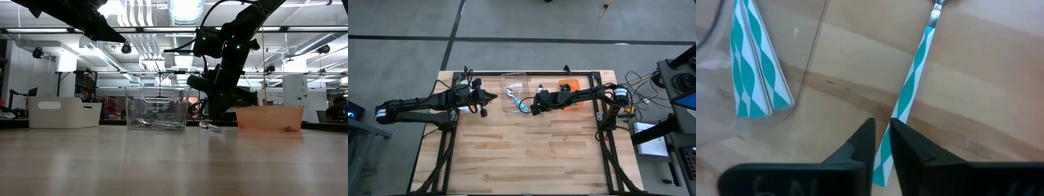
Operator: How should I move, left or right, to get my gripper in line with the spoon seen at (913, 76)?
Robot: right
Operator: how far forward must the claw go to be level with the spoon seen at (913, 76)
Answer in cm.
Robot: 3.3
Operator: Which way, up or down in its own camera frame, should the end effector shift to point directly at the spoon seen at (913, 76)?
Robot: up
